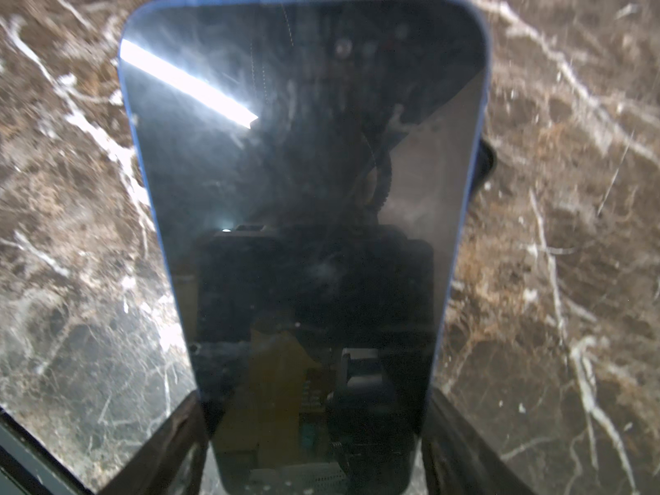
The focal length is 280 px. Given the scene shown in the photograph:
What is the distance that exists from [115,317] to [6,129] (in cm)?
14.8

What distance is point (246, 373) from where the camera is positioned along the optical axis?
79mm

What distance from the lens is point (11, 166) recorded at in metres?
0.18

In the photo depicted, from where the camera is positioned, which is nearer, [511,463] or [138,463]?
[138,463]

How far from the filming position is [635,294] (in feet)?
0.59

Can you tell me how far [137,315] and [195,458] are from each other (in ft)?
0.40

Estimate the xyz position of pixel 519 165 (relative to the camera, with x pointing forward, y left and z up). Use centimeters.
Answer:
(18.6, -12.3, 5.0)

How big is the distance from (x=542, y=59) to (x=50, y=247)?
1.149ft

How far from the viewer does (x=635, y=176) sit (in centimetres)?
18.8

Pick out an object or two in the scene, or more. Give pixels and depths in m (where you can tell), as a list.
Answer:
- table [27, 193]: 0.175 m
- phone [305, 215]

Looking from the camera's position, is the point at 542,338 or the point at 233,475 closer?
the point at 233,475

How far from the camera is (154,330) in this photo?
169 mm

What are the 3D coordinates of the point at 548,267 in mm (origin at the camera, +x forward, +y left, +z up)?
(180, -136, -11)

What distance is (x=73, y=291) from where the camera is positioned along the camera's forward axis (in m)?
0.17

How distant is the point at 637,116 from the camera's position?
19.2cm

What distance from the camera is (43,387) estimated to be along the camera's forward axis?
0.538 feet

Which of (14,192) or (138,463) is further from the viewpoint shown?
(14,192)

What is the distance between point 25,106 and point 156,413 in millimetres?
217
